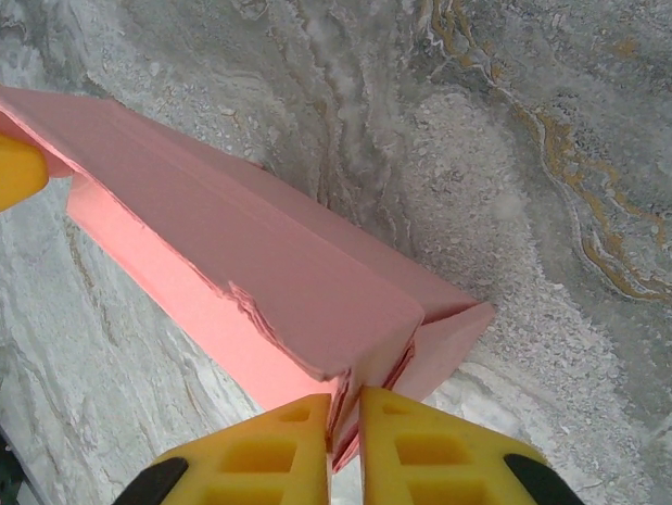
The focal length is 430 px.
1. Say how far point [134, 66] is from the paper box at [264, 272]. Give it in cm. Number only.
29.6
2. Give me the depth of the paper box at [264, 272]. Give it in cm. Number only.
9.6
3. Does point [24, 270] appear deeper in the image than point [300, 278]? True or false?
True
4. Determine the distance from point [1, 369] to point [505, 237]. Give it in cm. Number only.
47.0
5. Of the two, point [134, 66] and point [322, 452], which one is farther back?
point [134, 66]
6. Given point [1, 369] and point [505, 237], return the one closer to the camera.
point [505, 237]
7. What's the z-distance of point [517, 339] from the camera, in cm? Number only.
18.1
